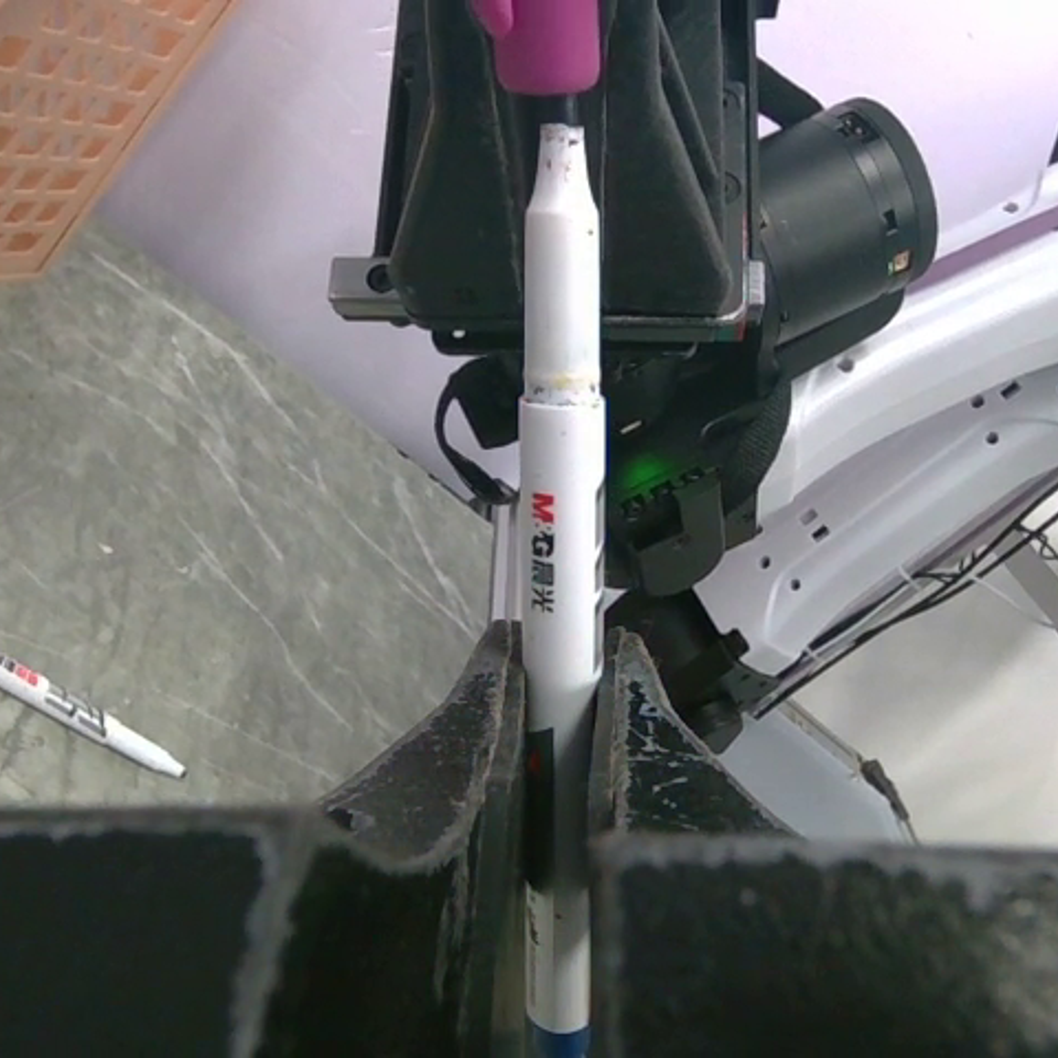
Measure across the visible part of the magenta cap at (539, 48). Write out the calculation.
Physical size ≈ 1.1 cm
Edges: (494, 48), (598, 48)
Size in pixels = 598 - 494 = 104 px
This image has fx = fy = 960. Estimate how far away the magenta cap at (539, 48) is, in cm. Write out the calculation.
Depth = focal length × physical size / size in pixels = 960 × 1.1 / 104 = 10.2 cm
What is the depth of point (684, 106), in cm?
14.0
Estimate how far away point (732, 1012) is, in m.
0.03
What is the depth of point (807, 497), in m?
0.45
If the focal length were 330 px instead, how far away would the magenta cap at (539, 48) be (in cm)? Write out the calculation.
Depth = focal length × physical size / size in pixels = 330 × 1.1 / 104 = 3.5 cm
